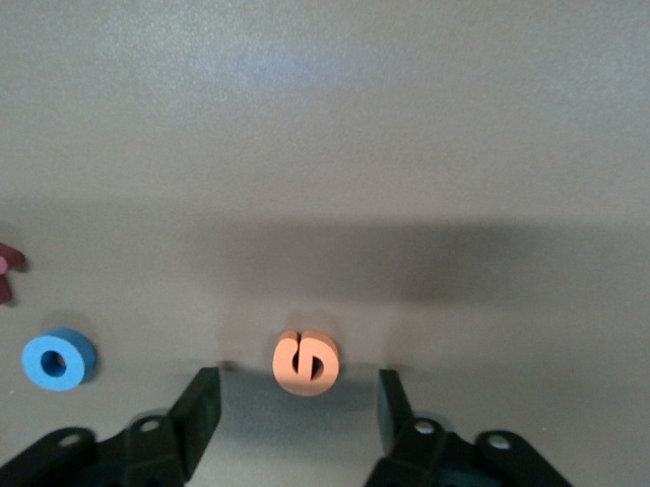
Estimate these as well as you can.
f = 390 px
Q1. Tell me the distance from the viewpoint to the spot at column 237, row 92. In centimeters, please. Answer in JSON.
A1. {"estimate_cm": 13.5}

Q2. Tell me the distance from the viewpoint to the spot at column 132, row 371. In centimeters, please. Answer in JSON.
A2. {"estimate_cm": 16.2}

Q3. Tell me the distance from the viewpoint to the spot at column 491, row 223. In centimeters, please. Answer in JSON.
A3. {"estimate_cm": 14.3}

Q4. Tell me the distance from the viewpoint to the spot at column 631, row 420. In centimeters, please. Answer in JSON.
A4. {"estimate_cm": 15.9}

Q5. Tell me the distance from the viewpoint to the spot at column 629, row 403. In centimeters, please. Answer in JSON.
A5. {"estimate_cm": 15.8}

